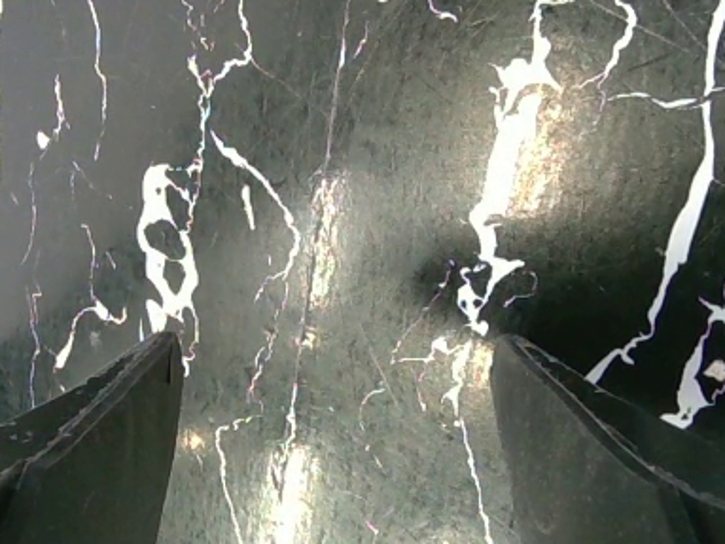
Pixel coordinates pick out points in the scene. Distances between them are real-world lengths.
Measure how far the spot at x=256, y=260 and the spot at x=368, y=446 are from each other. Roughly 2.1 inches in a straight line.
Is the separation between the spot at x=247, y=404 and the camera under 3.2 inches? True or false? false
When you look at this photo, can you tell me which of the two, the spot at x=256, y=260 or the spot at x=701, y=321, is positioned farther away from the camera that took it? I'd go with the spot at x=256, y=260.
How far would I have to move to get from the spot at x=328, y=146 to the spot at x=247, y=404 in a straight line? That's roughly 3.0 inches.
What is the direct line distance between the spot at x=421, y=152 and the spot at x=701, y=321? 2.5 inches
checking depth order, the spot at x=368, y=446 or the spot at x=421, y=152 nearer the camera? That would be the spot at x=421, y=152.
